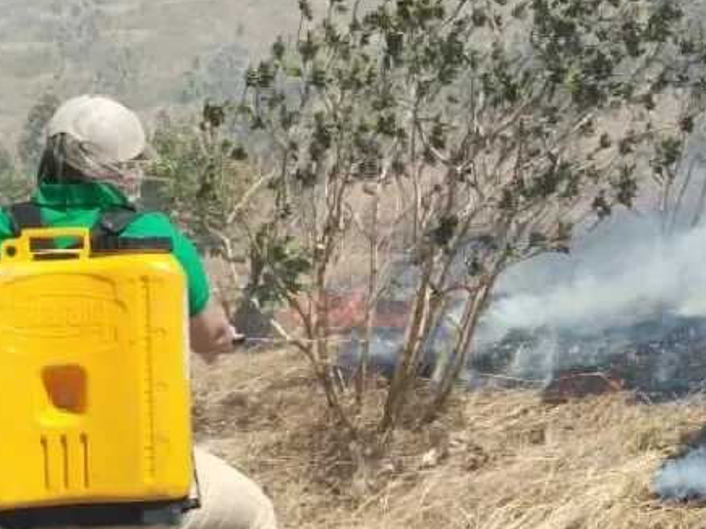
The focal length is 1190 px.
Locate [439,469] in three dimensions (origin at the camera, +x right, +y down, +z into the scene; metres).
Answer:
(0.34, 0.80, 4.62)

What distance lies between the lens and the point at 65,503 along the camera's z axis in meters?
2.28

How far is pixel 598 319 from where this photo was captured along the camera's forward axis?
882cm

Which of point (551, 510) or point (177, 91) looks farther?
point (177, 91)

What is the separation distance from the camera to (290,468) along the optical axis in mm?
4721

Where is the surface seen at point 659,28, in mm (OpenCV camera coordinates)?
(1375, -1063, 5283)

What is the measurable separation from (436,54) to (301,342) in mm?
1298

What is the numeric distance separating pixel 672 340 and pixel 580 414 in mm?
2270

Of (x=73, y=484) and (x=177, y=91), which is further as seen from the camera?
(x=177, y=91)

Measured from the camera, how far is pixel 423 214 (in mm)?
5142

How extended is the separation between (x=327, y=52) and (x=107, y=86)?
1082 inches

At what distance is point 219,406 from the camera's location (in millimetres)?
5790

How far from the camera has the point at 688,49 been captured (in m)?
5.22

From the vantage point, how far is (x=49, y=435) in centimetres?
225

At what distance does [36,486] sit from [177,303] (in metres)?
0.42

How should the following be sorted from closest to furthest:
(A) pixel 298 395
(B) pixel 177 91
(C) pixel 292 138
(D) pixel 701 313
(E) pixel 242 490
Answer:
1. (E) pixel 242 490
2. (C) pixel 292 138
3. (A) pixel 298 395
4. (D) pixel 701 313
5. (B) pixel 177 91

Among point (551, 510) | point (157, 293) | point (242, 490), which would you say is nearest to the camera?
point (157, 293)

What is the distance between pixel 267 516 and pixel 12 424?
704mm

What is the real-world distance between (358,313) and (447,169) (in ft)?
7.62

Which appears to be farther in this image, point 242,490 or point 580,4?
point 580,4

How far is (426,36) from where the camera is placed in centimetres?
490

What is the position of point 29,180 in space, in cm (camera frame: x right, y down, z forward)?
(-407, -106, 1565)

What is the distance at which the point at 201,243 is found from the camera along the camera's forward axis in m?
8.49
